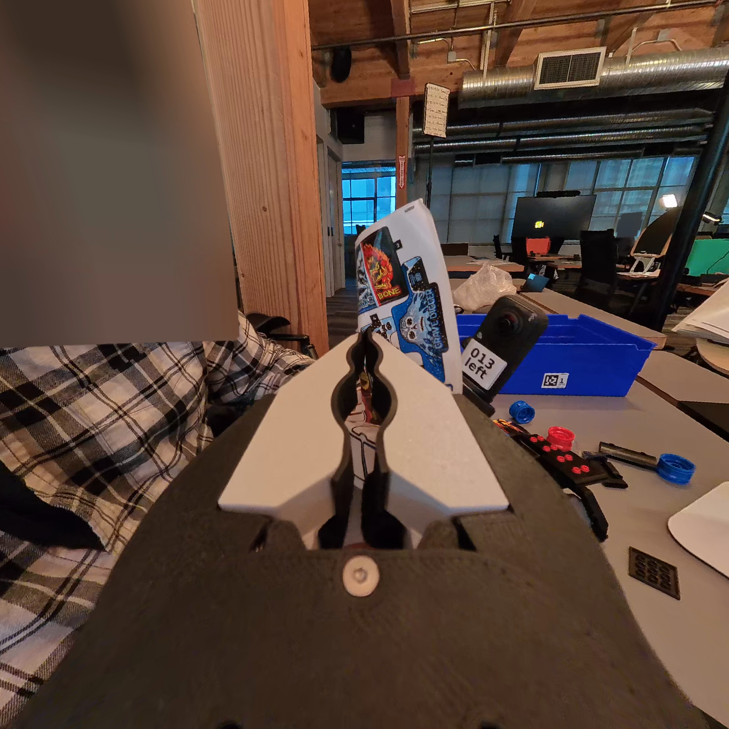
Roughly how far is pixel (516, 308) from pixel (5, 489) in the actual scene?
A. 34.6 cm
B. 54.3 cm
A
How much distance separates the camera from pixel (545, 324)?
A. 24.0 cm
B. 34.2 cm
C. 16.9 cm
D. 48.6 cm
A
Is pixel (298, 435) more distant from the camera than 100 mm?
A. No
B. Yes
A
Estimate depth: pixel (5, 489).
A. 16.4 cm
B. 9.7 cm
A
